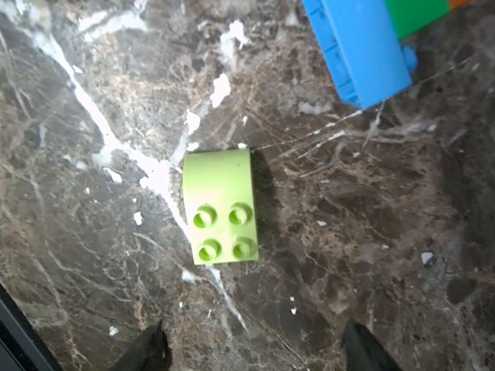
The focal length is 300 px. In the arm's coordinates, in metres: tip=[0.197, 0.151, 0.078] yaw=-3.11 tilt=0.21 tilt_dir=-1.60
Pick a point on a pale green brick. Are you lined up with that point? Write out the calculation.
Pale green brick: pixel (221, 210)
Spot straight below the gripper: (252, 253)
Offset right in the image: about -0.014 m
Offset up in the image: about 0.020 m
Image right, in the arm's axes = (cos(yaw), sin(yaw)) = (cos(-3.11), sin(-3.11)) = (-1.000, -0.032)
Image up, in the arm's axes = (-sin(yaw), cos(yaw)) = (0.032, -1.000)
Move = offset right * image right + offset up * image up = -0.014 * (-1.000, -0.032) + 0.020 * (0.032, -1.000) = (0.015, -0.020) m
Target = tip + move = (0.197, 0.151) + (0.015, -0.020) = (0.212, 0.131) m
Distance to move = sqrt(0.015^2 + (-0.020)^2) = 0.025 m
Lined up (within 0.02 m)? 0.025 >= 0.02, so no
